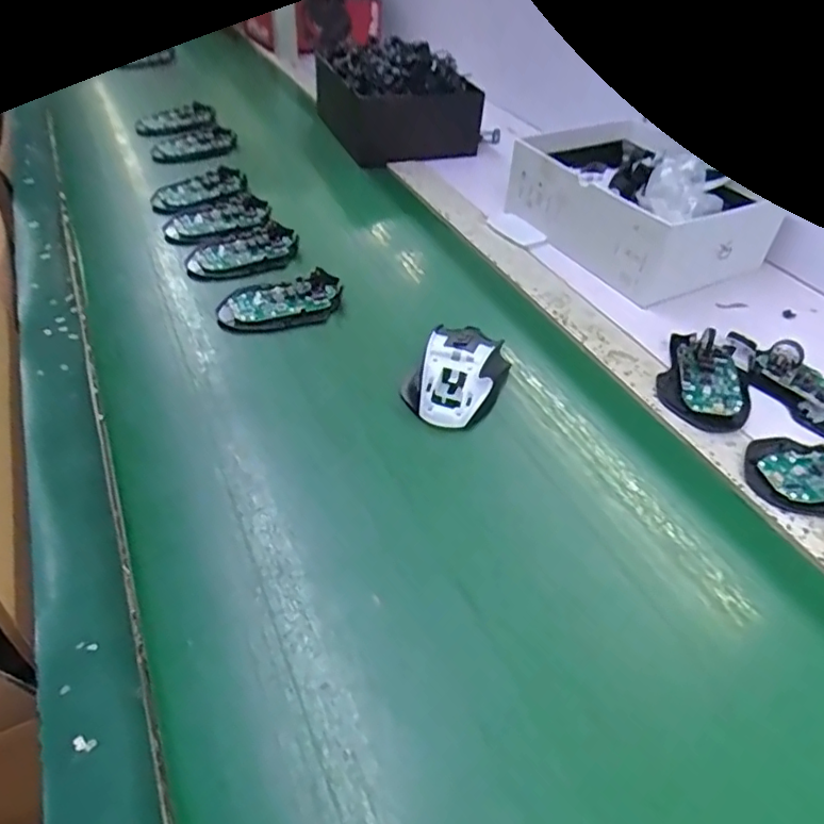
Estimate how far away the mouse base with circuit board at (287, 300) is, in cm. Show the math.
Opposite edges: (217, 323), (343, 288)
True span ~ 12.3 cm
Span in the image = sqrt((343 - 217)**2 + (323 - 288)**2) = 131 px
Focal length ~ 610 px
Depth = focal length * true span / span in the image = 610 * 12.3 / 131 = 57.3 cm
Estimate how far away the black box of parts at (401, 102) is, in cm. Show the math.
Opposite edges: (316, 99), (485, 99)
True span ~ 24.5 cm
Span in the image = 485 - 316 = 169 px
Depth = focal length * true span / span in the image = 610 * 24.5 / 169 = 88.4 cm
